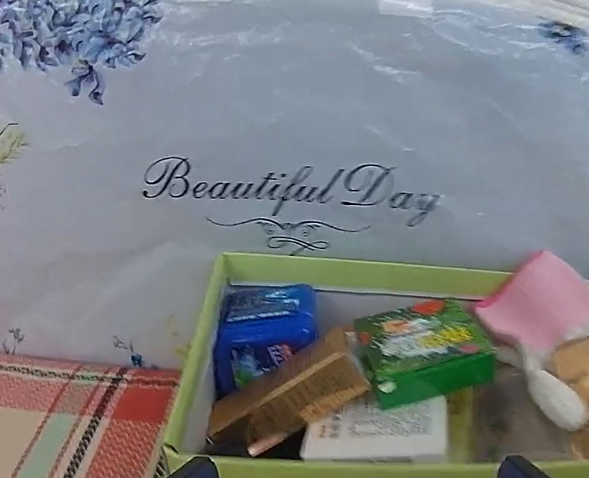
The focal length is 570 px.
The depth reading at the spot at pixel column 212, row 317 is 287 millimetres.
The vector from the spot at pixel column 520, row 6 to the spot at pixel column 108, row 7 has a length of 233 millimetres.
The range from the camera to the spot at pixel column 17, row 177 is 331 millimetres.
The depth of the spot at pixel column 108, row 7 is 294 millimetres.
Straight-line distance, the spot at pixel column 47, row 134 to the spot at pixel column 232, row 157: 116 millimetres.
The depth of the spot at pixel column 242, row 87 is 309 millimetres.
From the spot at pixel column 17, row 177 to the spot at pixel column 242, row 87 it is 152 millimetres.
